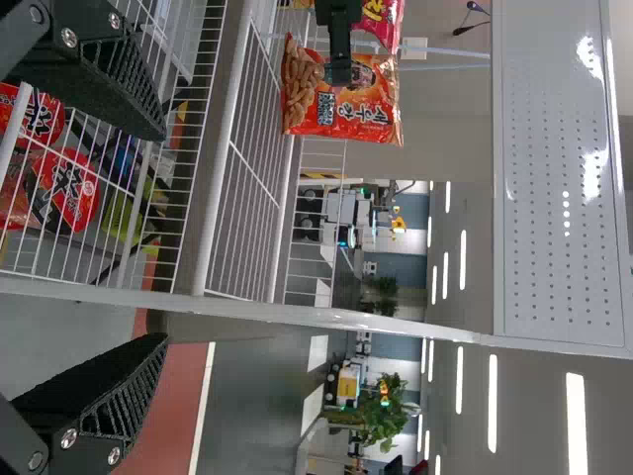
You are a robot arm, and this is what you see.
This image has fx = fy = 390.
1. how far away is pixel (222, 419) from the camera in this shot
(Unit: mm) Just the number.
2857
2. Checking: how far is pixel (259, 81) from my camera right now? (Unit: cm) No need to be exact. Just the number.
53
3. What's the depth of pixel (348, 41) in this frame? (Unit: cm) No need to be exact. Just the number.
48
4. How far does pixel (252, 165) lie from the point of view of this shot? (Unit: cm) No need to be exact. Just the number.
52
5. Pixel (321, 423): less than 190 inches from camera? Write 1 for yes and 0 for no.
0
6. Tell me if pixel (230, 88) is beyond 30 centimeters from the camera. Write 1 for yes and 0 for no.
1
